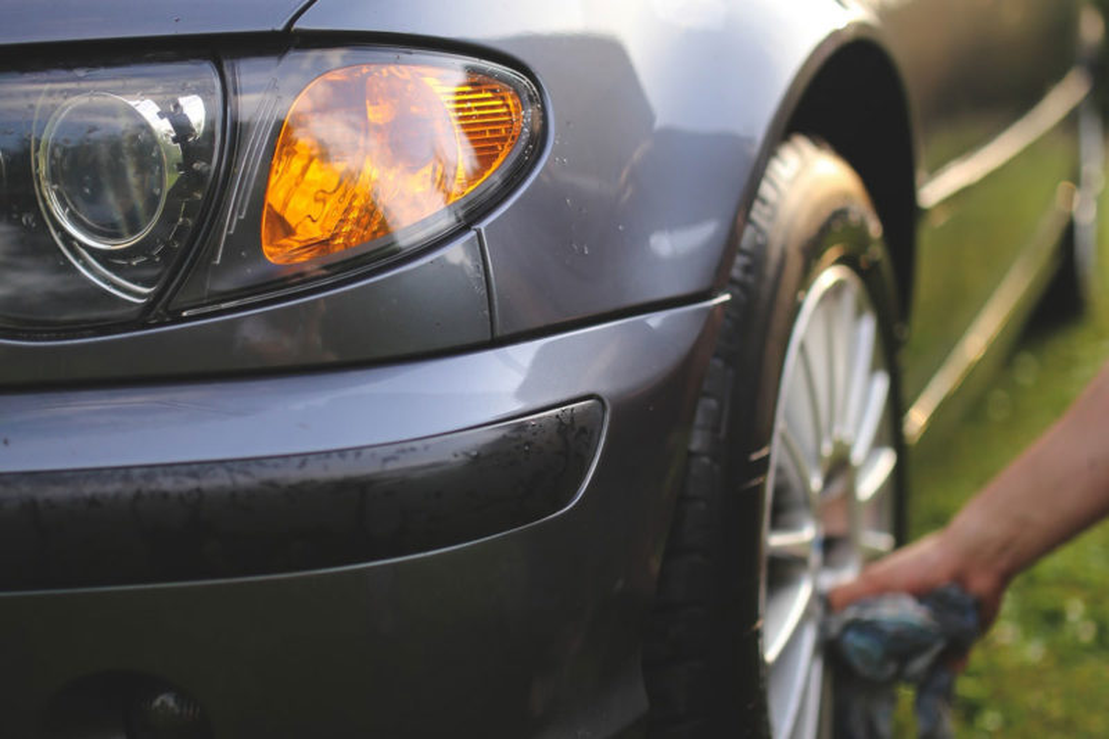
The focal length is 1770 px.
> Say the depth of the wheel spoke seen at (843,357). Answer in m.
1.53 m.
> Is the amber turn signal lens seen at (381,153) farther from the camera than the front wheel seen at (782,465), or is it the other way around?
The front wheel.
> So how far is the wheel spoke seen at (843,357) from the front wheel seen at (782,465)? Answer in m.
0.16 m.
